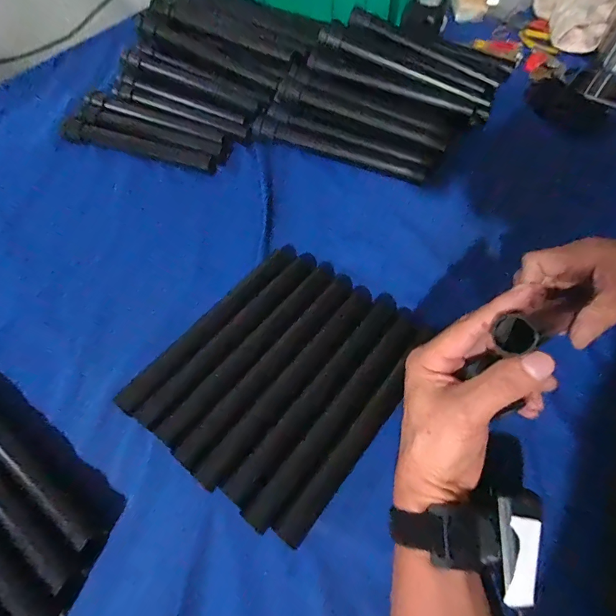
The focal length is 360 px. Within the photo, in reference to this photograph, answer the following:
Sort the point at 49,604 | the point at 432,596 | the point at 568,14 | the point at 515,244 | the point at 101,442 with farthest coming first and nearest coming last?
the point at 568,14, the point at 515,244, the point at 101,442, the point at 49,604, the point at 432,596

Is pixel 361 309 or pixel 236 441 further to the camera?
pixel 361 309

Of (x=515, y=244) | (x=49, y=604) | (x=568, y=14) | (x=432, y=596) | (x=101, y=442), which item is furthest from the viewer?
(x=568, y=14)

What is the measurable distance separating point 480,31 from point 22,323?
876 millimetres

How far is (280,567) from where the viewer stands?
276 mm

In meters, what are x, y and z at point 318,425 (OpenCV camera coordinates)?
(0.010, 0.109, 0.338)

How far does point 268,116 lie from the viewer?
531 mm

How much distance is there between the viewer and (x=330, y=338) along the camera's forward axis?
0.37 metres

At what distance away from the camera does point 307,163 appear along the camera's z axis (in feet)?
1.63

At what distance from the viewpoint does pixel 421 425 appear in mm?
241

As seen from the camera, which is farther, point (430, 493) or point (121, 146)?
point (121, 146)

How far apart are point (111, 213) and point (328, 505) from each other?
1.435ft

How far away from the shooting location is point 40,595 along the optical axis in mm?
257

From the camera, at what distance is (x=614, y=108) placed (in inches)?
21.18

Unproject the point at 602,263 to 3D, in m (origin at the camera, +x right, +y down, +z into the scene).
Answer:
(0.231, -0.035, 0.284)

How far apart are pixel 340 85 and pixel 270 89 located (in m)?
0.10

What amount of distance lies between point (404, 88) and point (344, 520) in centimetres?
54.5

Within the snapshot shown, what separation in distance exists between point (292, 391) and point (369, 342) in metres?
0.09

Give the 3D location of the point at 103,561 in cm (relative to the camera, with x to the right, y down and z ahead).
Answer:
(-15.6, 19.3, 27.6)

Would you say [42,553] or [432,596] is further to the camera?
[42,553]

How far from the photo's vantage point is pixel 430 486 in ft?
0.79

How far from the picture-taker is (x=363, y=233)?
0.44m

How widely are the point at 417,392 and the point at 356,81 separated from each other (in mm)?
483
